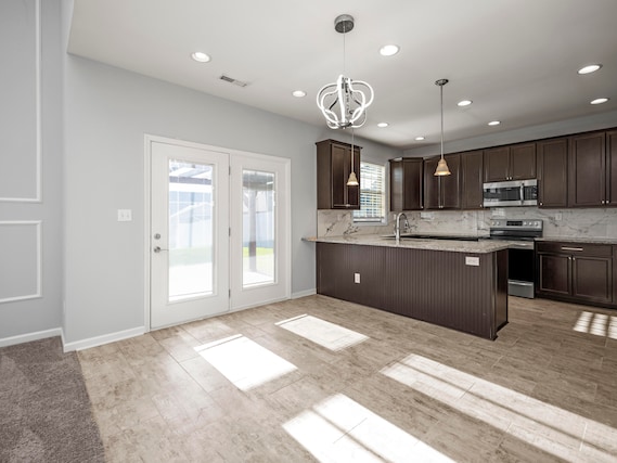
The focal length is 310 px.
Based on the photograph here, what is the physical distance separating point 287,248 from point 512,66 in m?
3.43

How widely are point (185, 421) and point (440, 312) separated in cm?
277

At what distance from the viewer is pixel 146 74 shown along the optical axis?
3365 millimetres

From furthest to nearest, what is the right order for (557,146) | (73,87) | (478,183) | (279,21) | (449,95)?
1. (478,183)
2. (557,146)
3. (449,95)
4. (73,87)
5. (279,21)

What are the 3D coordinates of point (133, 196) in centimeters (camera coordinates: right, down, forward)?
(-183, -36, 333)

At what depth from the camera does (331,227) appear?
534 cm

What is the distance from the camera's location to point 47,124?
334cm

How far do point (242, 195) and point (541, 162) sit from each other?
14.9 feet

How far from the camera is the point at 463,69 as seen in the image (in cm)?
315

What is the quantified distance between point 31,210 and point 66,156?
0.84m

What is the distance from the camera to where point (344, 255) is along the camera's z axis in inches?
184

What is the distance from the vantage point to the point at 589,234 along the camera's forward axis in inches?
182

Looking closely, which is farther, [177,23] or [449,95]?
[449,95]

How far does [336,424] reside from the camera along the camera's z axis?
1874 mm

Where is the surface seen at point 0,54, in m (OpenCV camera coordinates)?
(-2.99, -1.72, 3.12)

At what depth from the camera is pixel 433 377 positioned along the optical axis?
237cm

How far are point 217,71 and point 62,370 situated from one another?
3.08 meters

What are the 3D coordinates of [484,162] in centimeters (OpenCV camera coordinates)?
(307, -121, 535)

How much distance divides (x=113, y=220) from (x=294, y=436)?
8.86ft

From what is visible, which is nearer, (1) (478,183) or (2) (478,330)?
(2) (478,330)

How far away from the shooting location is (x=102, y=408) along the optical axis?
6.89 feet

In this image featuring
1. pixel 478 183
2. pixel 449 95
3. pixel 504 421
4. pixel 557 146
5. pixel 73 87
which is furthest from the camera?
pixel 478 183
